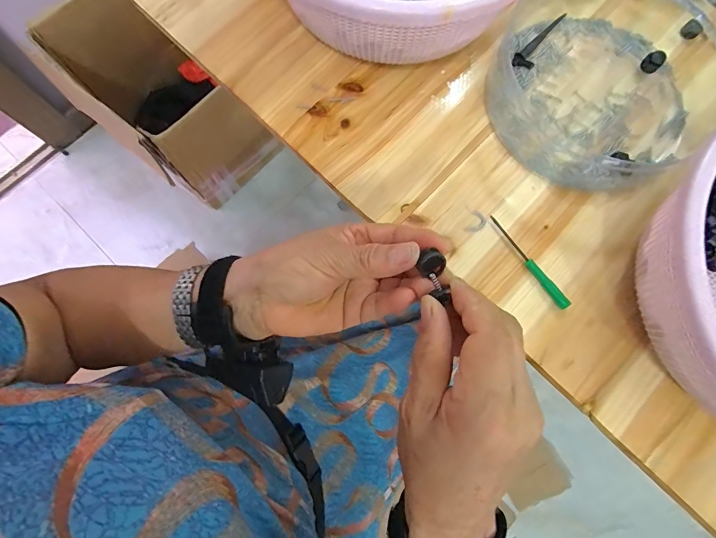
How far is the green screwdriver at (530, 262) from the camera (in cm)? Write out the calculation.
Opposite edges: (490, 214), (567, 308)
True span across the line of sight ≈ 10.5 cm
Span in pixels = √((567 − 490)² + (308 − 214)²) = 122 px
Focal length ≈ 380 px
Distance = focal length × true span ÷ span in pixels = 380 × 10.5 ÷ 122 = 32.7 cm
